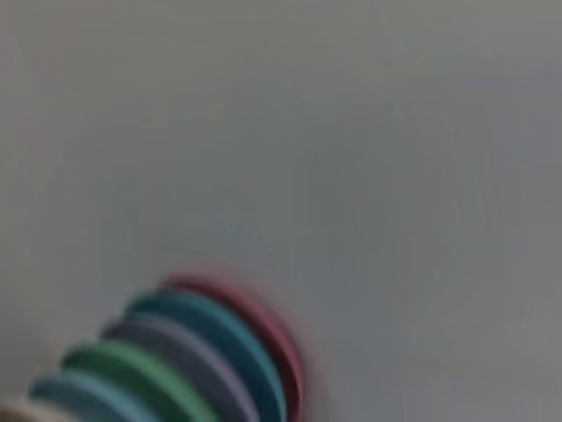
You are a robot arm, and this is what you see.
Identify whichever of the spot at (x=426, y=72) and the spot at (x=203, y=105) lies farther from the camera. -> the spot at (x=203, y=105)
